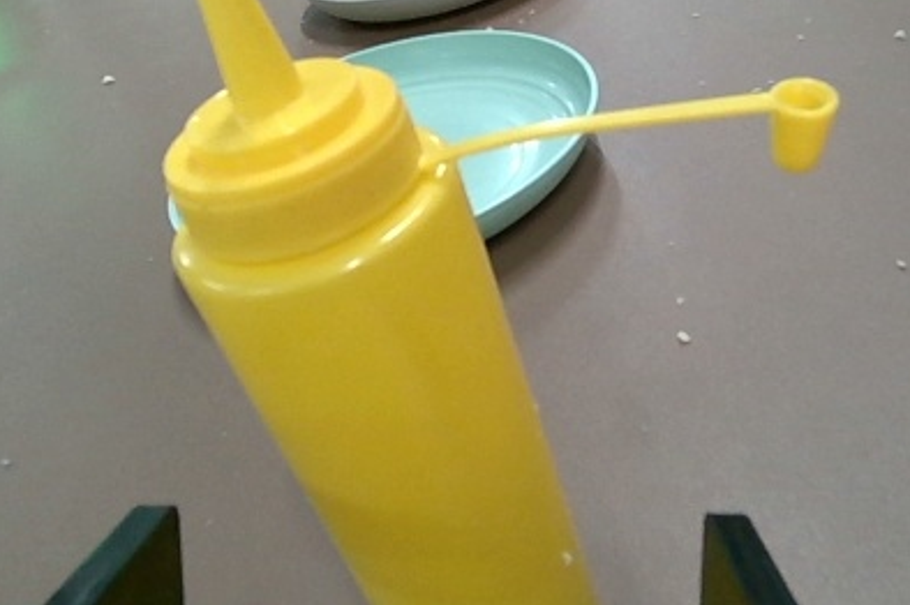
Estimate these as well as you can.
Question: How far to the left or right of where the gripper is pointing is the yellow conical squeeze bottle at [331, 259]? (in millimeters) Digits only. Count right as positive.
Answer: -15

